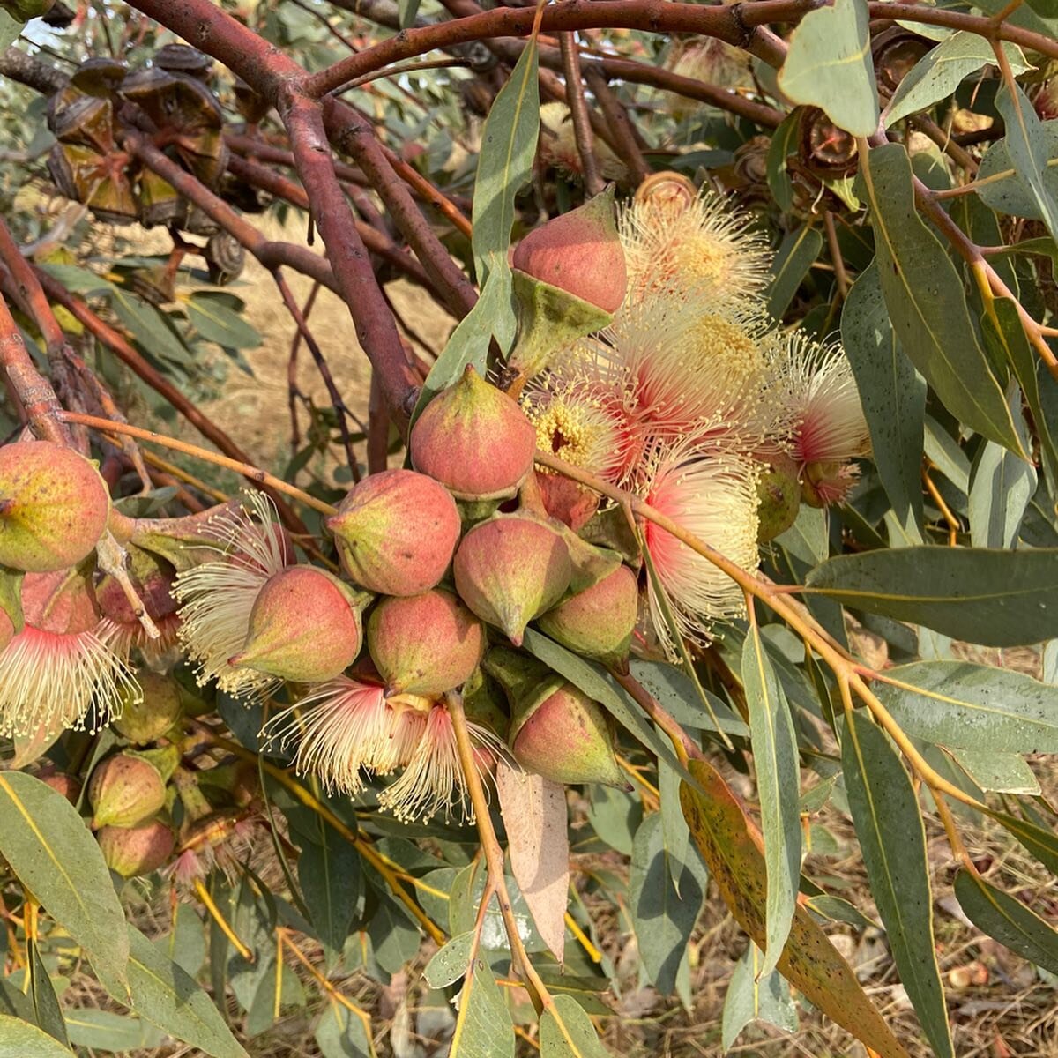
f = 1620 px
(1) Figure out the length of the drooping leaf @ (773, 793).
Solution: Approximately 8.4 cm.
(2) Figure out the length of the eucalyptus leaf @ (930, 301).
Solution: Approximately 8.3 cm.
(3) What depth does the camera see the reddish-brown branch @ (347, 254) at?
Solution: Approximately 45.3 cm.
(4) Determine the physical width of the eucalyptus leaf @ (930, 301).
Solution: Approximately 1.9 cm.
